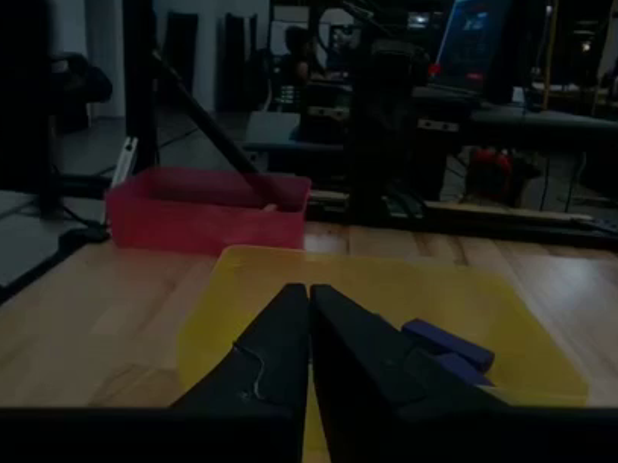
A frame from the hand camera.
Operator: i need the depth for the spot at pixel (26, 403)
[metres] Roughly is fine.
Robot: Close to 0.33 metres.
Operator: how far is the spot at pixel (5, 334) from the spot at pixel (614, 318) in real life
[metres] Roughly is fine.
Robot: Around 0.60 metres.
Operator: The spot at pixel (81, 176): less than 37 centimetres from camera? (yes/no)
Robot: No.
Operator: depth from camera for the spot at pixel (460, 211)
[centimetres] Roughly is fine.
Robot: Estimated at 81 centimetres.
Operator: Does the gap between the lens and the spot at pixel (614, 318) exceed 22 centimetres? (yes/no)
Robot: Yes.
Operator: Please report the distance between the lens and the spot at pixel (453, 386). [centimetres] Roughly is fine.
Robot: Close to 7 centimetres.
